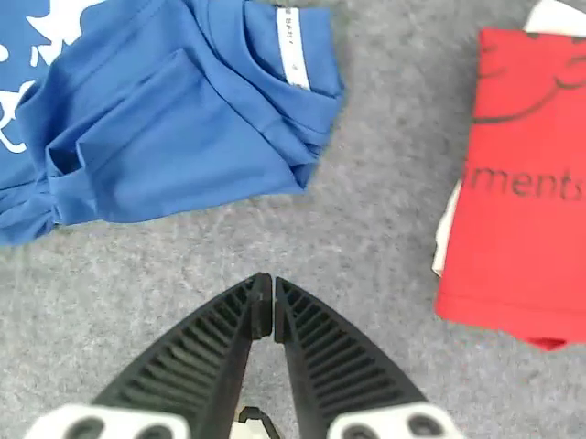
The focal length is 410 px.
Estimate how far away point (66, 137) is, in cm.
22.3
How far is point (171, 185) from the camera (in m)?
0.233
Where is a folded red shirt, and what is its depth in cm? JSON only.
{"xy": [522, 183], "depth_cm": 22.4}
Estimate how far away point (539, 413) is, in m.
0.297
